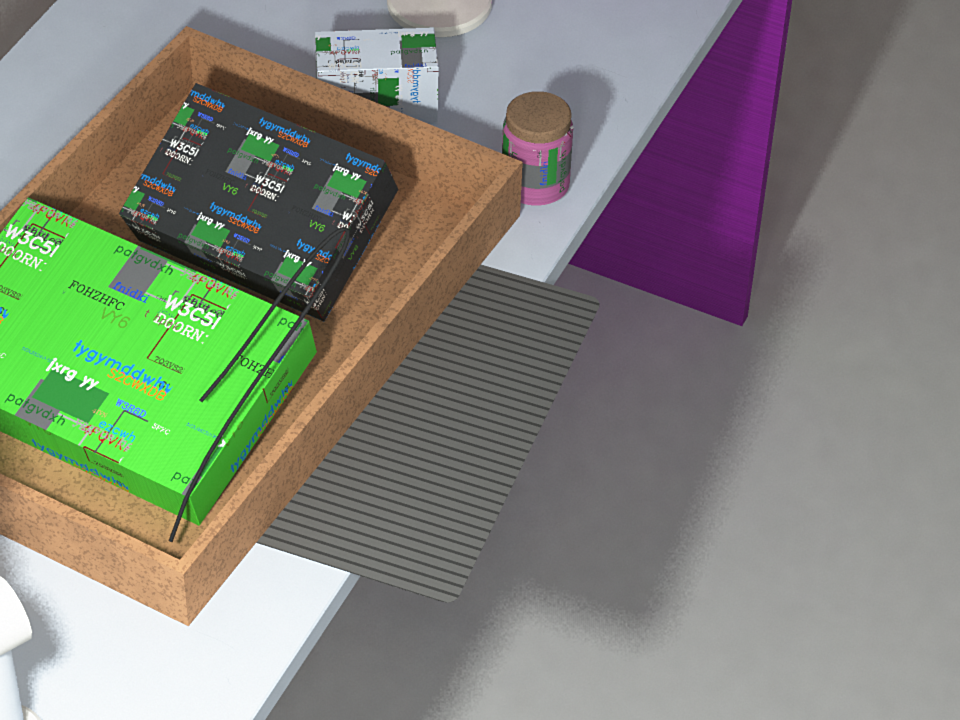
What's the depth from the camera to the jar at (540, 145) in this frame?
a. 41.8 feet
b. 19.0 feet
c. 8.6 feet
c. 8.6 feet

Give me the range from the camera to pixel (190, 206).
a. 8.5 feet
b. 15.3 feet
a. 8.5 feet

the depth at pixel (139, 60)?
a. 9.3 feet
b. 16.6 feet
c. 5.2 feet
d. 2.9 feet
a. 9.3 feet

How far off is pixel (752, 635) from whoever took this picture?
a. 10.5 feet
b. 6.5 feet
a. 10.5 feet

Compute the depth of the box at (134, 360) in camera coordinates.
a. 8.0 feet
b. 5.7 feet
a. 8.0 feet

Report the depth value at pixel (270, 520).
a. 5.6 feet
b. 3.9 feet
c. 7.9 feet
c. 7.9 feet

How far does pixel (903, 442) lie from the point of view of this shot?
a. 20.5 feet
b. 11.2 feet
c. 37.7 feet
b. 11.2 feet

